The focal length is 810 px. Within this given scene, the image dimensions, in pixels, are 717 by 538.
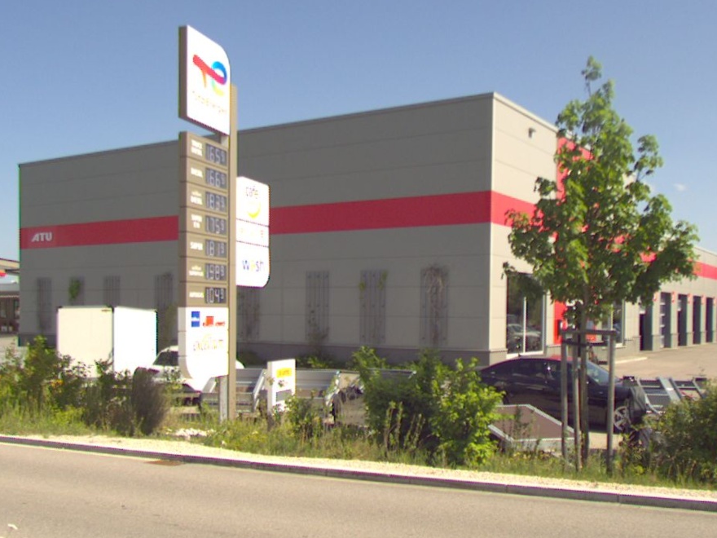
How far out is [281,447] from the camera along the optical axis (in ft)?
36.9

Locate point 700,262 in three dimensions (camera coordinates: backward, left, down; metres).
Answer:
(-10.36, -4.32, -0.07)

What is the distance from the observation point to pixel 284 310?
30797mm

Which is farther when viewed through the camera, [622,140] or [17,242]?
[17,242]

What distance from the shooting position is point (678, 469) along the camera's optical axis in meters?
9.56

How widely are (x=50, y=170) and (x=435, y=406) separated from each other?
103 feet

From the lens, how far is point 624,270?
10.5 metres

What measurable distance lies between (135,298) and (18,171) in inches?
409

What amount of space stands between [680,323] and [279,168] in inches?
1494

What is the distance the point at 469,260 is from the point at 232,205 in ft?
46.3

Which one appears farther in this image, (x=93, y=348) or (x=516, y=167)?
(x=516, y=167)

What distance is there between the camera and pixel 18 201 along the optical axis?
4001 cm

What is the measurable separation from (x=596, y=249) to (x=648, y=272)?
93 cm

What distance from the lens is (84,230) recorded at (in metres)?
37.3

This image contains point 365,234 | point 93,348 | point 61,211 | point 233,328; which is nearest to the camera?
point 233,328

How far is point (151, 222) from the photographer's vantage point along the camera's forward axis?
34.9m

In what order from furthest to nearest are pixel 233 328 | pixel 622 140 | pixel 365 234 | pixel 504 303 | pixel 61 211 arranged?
pixel 61 211, pixel 365 234, pixel 504 303, pixel 233 328, pixel 622 140

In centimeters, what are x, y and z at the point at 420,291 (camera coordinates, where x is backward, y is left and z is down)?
(-2768, -211, 77)

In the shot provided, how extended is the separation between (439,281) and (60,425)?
1640 centimetres

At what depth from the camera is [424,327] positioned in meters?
27.5

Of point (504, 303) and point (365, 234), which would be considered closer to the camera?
point (504, 303)

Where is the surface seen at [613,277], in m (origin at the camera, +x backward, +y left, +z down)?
(-11.30, -3.53, 0.12)

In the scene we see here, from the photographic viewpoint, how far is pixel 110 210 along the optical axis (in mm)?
36416
